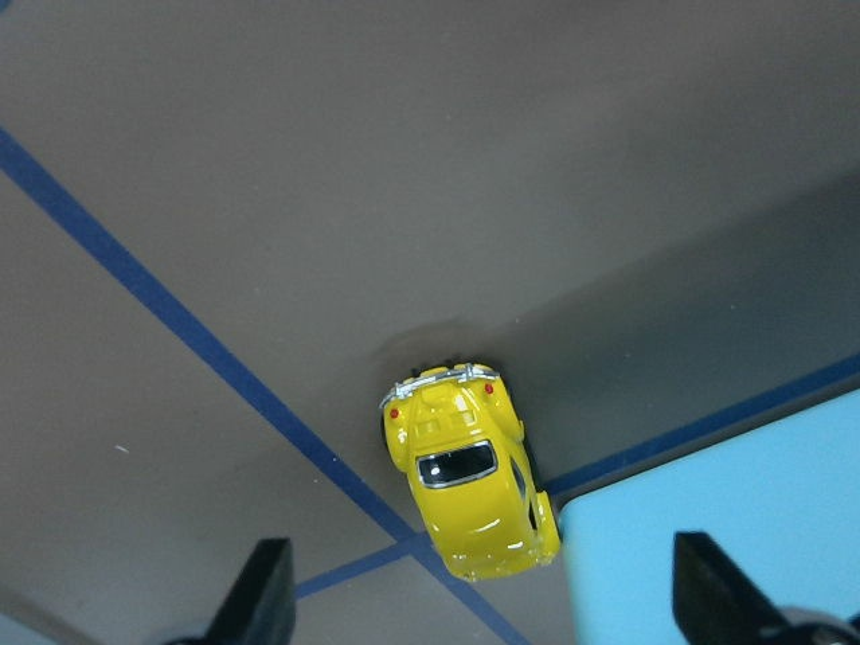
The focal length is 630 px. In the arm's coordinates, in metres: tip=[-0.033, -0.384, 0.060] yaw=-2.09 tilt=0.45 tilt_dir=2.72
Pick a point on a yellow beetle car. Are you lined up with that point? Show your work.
Yellow beetle car: at (454, 433)
Spot straight below the gripper: (460, 421)
Gap right in the image ≈ -0.002 m
Gap up in the image ≈ -0.004 m
Image right, in the arm's axes = (cos(yaw), sin(yaw)) = (cos(-2.09), sin(-2.09)) = (-0.496, -0.868)
Image up, in the arm's axes = (-sin(yaw), cos(yaw)) = (0.868, -0.496)
Move = gap right · image right + gap up · image up = -0.002 · (-0.496, -0.868) + (-0.004) · (0.868, -0.496) = (-0.002, 0.004) m
Goal = tip + move = (-0.033, -0.384) + (-0.002, 0.004) = (-0.035, -0.380) m
Distance to move = √((-0.002)² + 0.004²) = 0.004 m
Lined up (within 0.02 m)? 0.004 < 0.02, so yes
